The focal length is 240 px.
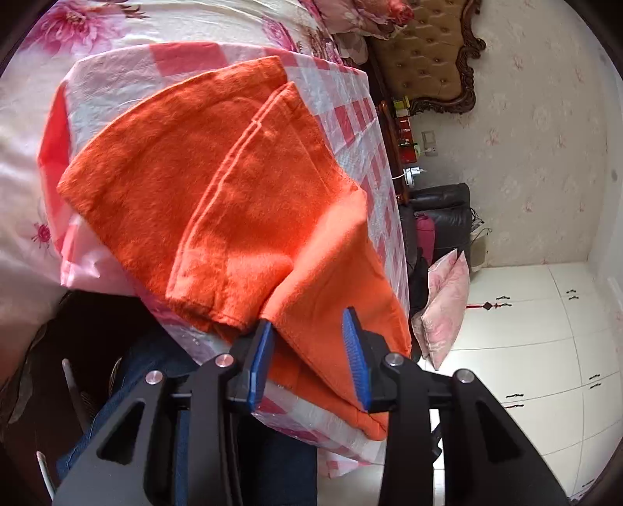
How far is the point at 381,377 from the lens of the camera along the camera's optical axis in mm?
74

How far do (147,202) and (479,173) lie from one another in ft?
6.03

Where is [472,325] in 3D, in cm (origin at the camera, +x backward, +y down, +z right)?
(-138.5, 49.6, 115.7)

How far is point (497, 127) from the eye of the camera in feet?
3.42

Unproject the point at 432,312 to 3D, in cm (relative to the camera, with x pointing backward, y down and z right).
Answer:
(-110.1, 28.7, 62.8)

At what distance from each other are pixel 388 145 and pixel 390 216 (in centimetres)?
73.0

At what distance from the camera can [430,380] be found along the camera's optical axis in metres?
0.07

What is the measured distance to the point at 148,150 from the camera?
0.249 feet

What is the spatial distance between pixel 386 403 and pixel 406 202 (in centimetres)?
132.5

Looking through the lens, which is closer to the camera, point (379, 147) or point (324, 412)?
point (324, 412)

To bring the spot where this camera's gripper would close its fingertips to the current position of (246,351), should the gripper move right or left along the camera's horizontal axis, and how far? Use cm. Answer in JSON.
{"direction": "left", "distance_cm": 2.6}

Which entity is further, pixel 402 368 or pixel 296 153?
pixel 296 153

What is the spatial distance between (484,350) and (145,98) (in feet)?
5.94

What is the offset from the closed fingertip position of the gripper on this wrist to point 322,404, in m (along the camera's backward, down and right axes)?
(-0.067, 0.105, 0.011)

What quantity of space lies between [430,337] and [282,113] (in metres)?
1.33

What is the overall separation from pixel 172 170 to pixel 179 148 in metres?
0.01

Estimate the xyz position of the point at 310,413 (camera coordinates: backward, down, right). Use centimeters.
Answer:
(-18.5, 14.3, 0.0)

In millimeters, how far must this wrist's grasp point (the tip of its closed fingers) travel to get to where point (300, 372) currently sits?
61

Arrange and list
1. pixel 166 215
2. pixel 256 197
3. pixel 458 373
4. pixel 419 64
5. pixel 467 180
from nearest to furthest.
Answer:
pixel 458 373 → pixel 166 215 → pixel 256 197 → pixel 419 64 → pixel 467 180

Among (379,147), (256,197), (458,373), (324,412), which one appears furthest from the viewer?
(379,147)

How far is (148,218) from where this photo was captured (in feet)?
0.27

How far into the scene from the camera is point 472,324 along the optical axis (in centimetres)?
139.7

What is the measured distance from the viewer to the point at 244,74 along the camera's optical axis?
0.394ft

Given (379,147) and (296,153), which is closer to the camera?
(296,153)

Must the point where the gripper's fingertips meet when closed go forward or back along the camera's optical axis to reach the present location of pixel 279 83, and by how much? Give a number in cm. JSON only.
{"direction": "forward", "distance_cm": 2.1}

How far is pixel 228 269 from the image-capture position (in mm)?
111

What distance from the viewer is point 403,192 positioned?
1.21 metres
